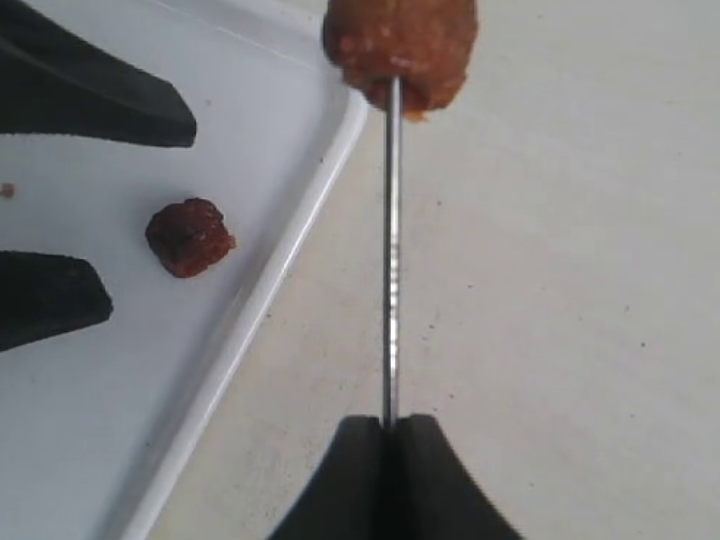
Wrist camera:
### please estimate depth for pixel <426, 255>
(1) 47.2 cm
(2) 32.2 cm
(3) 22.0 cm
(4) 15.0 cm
(3) 22.0 cm

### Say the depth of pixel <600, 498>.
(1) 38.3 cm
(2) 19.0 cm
(2) 19.0 cm

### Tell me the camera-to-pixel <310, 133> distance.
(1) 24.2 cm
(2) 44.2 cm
(1) 24.2 cm

